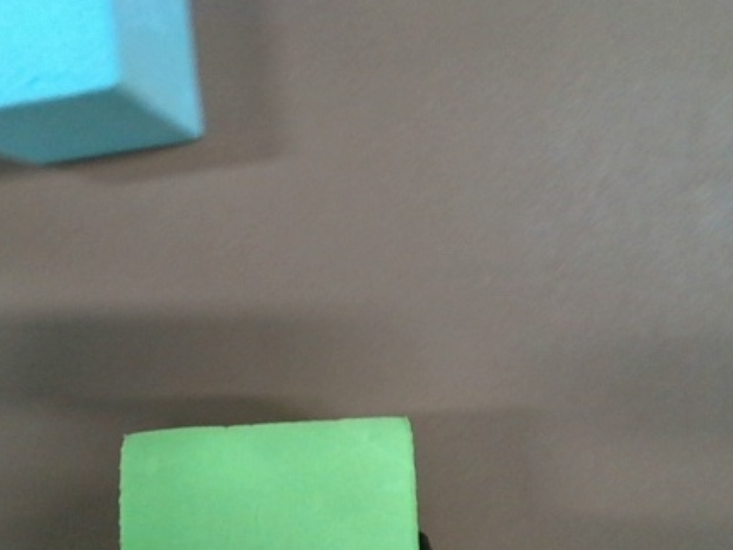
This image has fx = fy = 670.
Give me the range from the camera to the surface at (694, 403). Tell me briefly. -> The range from the camera to the surface at (694, 403) is 20.1 cm.
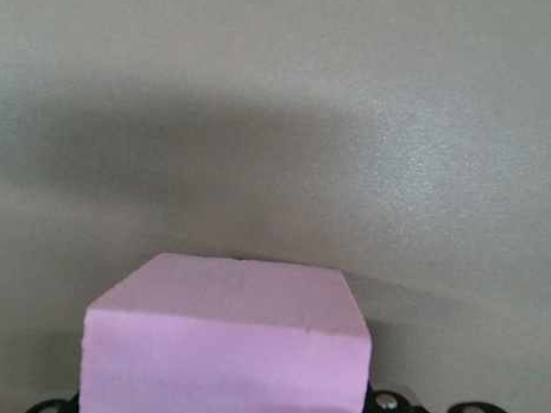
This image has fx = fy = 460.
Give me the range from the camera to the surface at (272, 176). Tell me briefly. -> The range from the camera to the surface at (272, 176) is 15.5 cm.
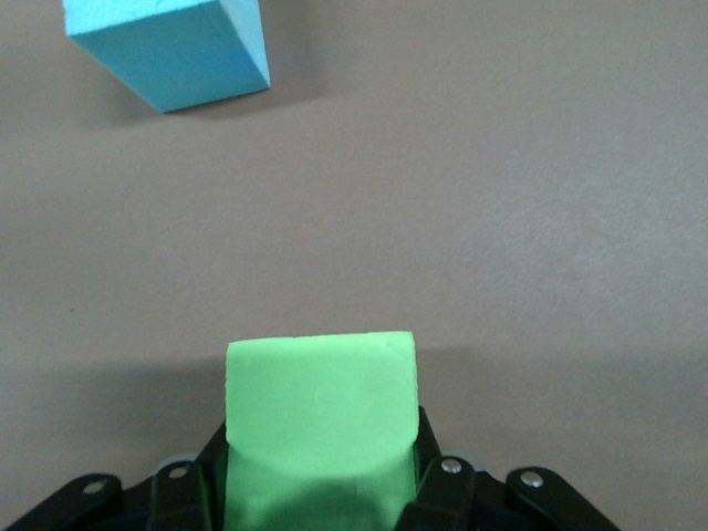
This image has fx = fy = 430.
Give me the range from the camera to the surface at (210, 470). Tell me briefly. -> The range from the camera to the surface at (210, 470) is 11.8 cm.
